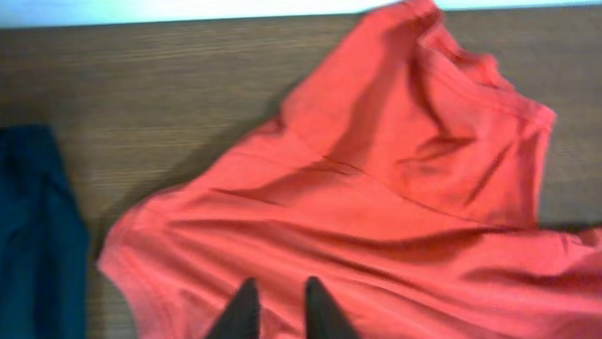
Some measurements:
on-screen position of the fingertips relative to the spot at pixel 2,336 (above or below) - above
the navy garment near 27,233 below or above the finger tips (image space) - above
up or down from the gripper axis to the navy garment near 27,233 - down
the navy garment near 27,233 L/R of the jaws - left
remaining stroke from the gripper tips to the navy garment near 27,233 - 4.0 inches
